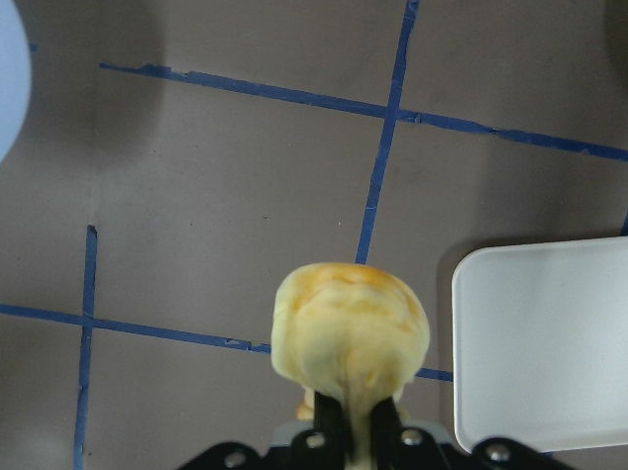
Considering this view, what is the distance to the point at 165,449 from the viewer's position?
47.0cm

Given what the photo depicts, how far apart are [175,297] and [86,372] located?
12.1cm

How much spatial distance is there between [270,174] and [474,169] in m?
0.179

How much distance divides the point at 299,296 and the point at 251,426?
1.153 ft

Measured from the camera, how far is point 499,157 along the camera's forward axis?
402 mm

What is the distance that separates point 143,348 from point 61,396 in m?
0.099

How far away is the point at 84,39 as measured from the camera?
376 millimetres

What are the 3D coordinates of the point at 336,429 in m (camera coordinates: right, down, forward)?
(0.006, 0.051, 0.120)

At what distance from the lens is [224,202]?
1.344 feet

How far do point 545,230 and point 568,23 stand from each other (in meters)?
0.175

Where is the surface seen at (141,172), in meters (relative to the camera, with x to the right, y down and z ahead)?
(-0.151, -0.054, 0.402)

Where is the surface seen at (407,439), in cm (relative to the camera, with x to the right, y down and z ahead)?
(2.3, 5.0, 11.1)

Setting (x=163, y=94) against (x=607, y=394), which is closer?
(x=163, y=94)

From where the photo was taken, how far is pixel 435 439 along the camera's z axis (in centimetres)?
11.3

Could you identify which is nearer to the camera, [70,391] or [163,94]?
[163,94]

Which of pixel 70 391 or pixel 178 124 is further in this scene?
pixel 70 391

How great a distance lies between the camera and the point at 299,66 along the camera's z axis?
1.257ft

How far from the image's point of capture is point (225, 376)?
1.479ft

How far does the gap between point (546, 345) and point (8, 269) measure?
1.676ft

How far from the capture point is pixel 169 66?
382mm

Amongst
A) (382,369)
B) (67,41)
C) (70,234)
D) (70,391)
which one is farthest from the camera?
(70,391)

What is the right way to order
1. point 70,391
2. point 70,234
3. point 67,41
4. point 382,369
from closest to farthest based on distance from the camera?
point 382,369, point 67,41, point 70,234, point 70,391

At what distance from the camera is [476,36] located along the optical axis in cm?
37.8
